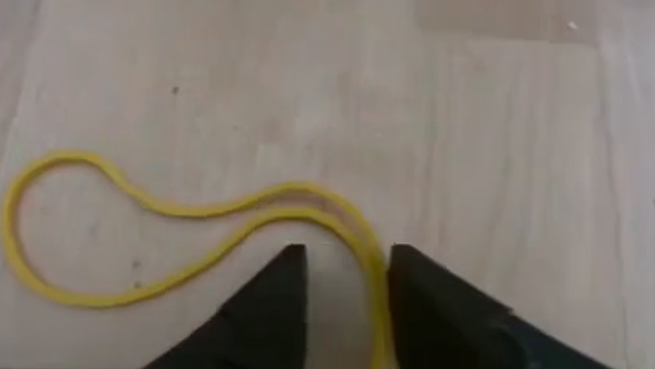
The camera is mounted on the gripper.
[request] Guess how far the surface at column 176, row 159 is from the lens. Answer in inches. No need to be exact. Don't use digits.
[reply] four inches
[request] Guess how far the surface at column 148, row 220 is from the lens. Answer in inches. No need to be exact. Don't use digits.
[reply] four inches
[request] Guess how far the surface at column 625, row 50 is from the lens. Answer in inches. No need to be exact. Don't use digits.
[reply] five inches
